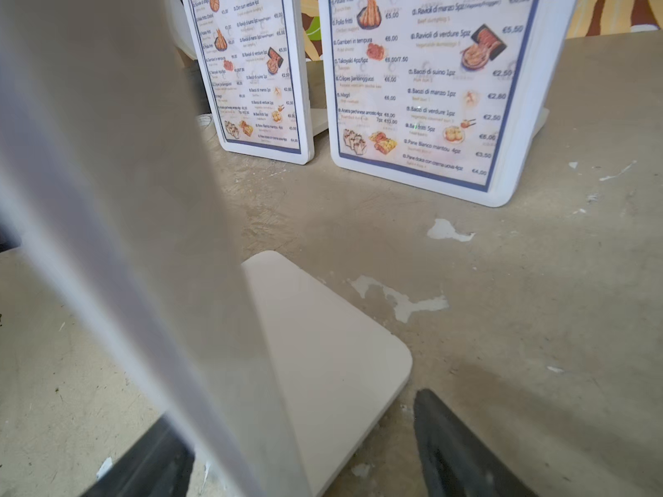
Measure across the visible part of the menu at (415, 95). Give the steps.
Real size: about 13.5 cm
Endpoints: (336, 95), (511, 95)
Size in the image = 511 - 336 = 175 px
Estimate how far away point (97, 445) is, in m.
0.19
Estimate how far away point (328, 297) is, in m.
0.20
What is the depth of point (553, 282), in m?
0.17
